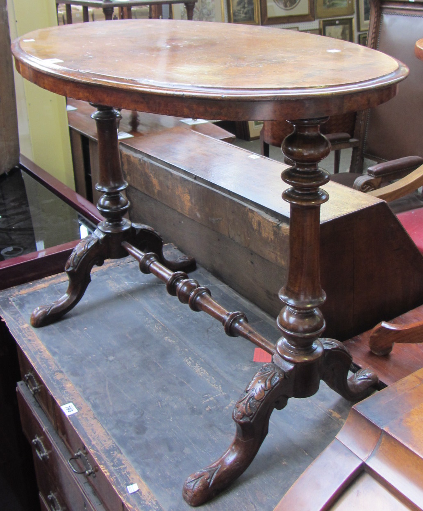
Prompt: If I'm looking through this camera, how far away is the drawer front at pixel (36,386) (centimeters)?
Response: approximately 200 cm

Prompt: If I'm looking through this camera, how far away is the carved scrolled foot at pixel (244,437) (centimeters)?
Response: approximately 161 cm

Prompt: If I'm looking through this camera, how far away is the turned wooden column leg at pixel (293,323) (centimeters)?
Response: approximately 160 cm

Prompt: If I'm looking through this camera, how far away is the surface at (187,437) (centimeters)?
Response: approximately 172 cm

Prompt: If I'm looking through this camera, how far away is the surface at (295,196) (centimeters)?
Response: approximately 150 cm

Prompt: If I'm looking through this camera, how far away is the surface at (71,356) (centimeters)?
Response: approximately 197 cm

Prompt: How far from the camera would you say the surface at (283,113) is (centimeters)?
Response: approximately 133 cm

